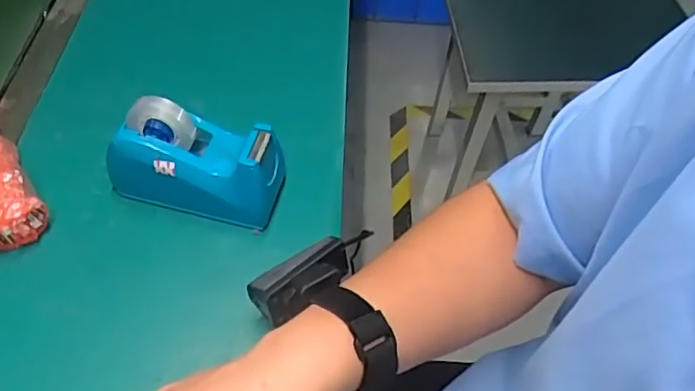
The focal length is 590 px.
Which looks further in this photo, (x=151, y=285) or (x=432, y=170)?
(x=432, y=170)

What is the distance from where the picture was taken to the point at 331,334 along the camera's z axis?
1.154 ft

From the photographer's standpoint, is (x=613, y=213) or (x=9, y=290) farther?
(x=9, y=290)

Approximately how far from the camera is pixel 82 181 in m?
0.485

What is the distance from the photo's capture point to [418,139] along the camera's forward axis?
1.551 m

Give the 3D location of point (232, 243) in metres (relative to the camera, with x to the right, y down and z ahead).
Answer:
(-0.093, 0.038, 0.461)

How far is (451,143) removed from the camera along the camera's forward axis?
1.544m

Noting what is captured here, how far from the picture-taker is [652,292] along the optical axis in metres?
0.288

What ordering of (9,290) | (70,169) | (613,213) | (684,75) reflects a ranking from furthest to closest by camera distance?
(70,169) → (9,290) → (613,213) → (684,75)

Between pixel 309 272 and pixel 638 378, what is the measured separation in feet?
0.615

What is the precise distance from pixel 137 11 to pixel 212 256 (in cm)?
47.2

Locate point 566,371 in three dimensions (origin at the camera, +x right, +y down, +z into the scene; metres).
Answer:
(0.117, 0.096, 0.350)

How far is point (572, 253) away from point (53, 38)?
1.717 feet

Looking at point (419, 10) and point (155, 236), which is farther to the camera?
point (419, 10)

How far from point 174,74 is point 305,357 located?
130.6cm

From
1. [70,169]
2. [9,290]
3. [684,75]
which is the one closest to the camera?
[684,75]

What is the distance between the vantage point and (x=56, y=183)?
474mm

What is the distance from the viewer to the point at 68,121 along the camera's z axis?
1.714 ft

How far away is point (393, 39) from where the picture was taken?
1.716 m

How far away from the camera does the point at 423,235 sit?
1.347ft

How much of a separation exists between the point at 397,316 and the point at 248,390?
10.5cm

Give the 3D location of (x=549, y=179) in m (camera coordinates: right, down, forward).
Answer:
(0.119, -0.010, 0.381)

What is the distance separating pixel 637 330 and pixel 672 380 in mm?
26
